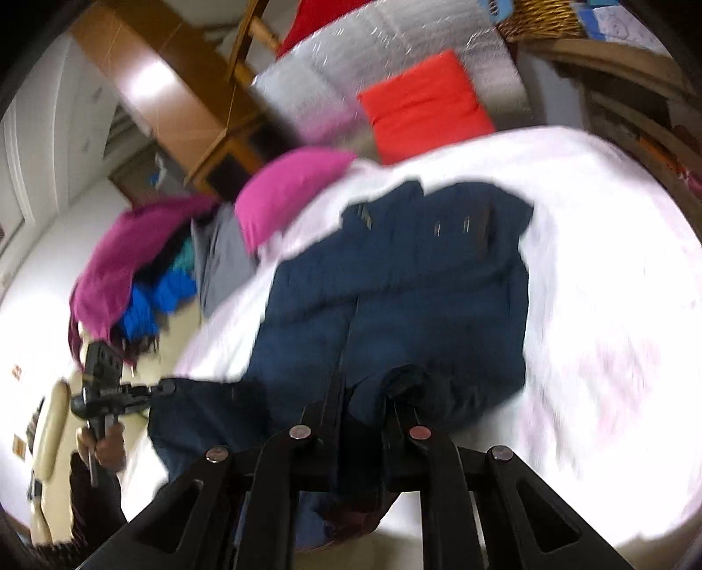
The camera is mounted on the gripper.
[request] How far away from the viewer does the point at x=355, y=368 sit (centimeters)? Just the number.
[reply] 32.1
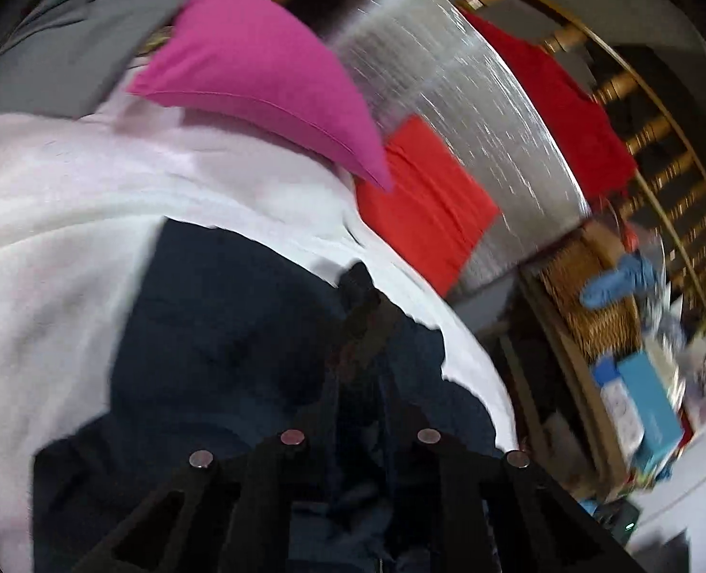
[request] How far away from the viewer does the point at x=342, y=262 sit (centimeters)? Just the number.
[reply] 44.2
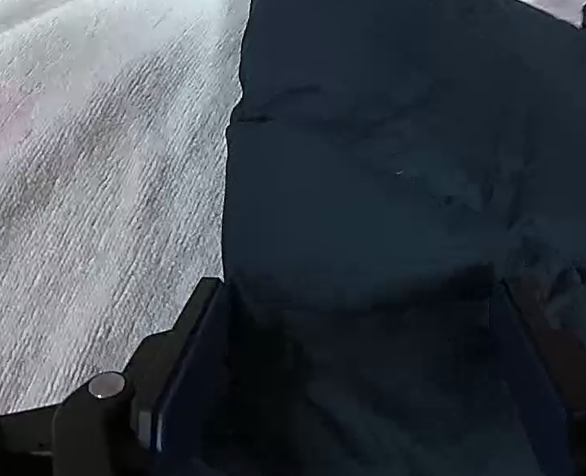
[request] How far away from the viewer does the point at x=135, y=314 sit (centimeters)? Just the number.
[reply] 14.8
